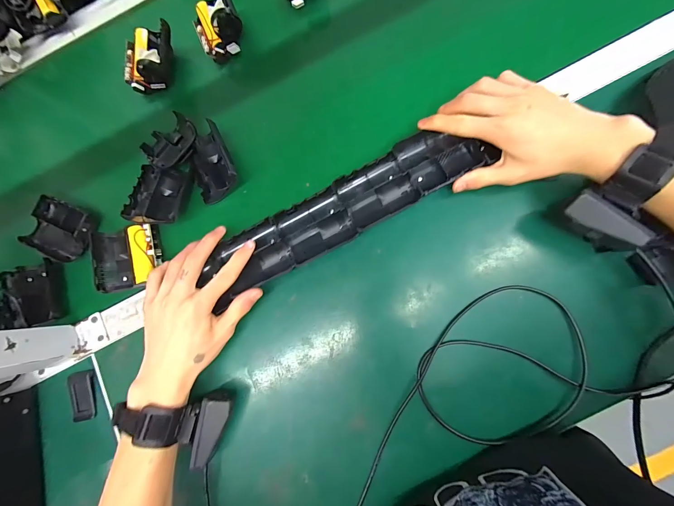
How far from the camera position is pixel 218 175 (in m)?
0.370

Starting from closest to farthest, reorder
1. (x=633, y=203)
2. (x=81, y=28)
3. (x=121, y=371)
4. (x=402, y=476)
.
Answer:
1. (x=633, y=203)
2. (x=402, y=476)
3. (x=121, y=371)
4. (x=81, y=28)

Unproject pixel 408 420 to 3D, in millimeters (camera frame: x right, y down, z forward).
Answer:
(76, 178, 310)

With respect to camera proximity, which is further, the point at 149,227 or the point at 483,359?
the point at 149,227

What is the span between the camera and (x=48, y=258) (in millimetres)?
366

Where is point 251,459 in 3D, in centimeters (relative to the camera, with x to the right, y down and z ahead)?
(-9.4, 22.7, 32.1)

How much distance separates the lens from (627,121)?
0.860 ft

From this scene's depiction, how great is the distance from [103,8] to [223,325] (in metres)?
0.506

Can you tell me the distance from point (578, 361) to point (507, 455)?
12.0 cm

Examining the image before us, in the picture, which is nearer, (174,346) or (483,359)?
(174,346)

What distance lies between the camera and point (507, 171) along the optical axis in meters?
0.304

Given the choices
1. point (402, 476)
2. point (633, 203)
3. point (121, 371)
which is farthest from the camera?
point (121, 371)

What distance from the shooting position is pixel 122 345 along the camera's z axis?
1.183 feet

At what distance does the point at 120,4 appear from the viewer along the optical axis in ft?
1.411

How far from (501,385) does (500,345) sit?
0.137ft

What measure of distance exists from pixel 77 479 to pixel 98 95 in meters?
0.652

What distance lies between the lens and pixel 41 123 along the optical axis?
22.66 inches

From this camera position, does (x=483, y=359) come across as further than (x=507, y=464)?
Yes

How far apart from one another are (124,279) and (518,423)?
0.470m

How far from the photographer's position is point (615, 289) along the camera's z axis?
311 millimetres

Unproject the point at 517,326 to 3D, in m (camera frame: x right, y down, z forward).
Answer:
(0.195, 0.079, 0.316)

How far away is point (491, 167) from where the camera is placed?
0.310m

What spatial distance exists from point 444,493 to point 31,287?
0.535 m
